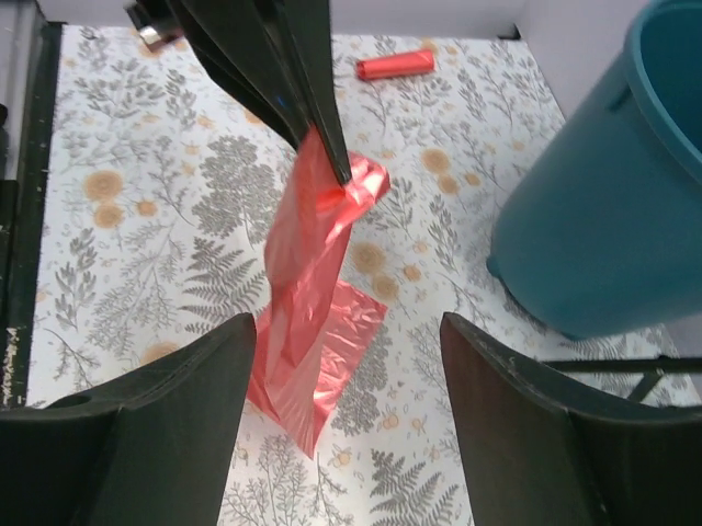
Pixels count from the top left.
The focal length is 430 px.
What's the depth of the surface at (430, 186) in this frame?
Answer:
55.8 centimeters
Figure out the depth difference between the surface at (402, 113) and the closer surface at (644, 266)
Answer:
27.1 centimeters
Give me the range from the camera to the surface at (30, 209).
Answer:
45.0 centimeters
